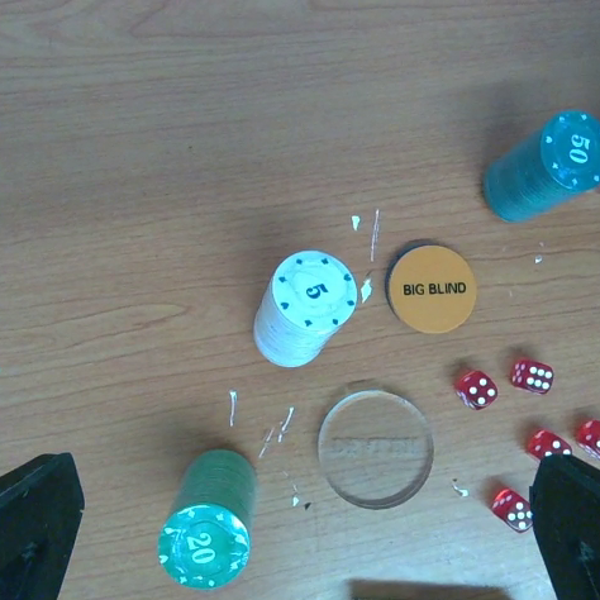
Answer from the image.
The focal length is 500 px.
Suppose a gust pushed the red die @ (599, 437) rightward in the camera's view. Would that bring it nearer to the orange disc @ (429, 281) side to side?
No.

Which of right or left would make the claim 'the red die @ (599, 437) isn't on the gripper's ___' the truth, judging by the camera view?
Left.

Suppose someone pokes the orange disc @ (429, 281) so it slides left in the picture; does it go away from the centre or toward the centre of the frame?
Toward the centre.

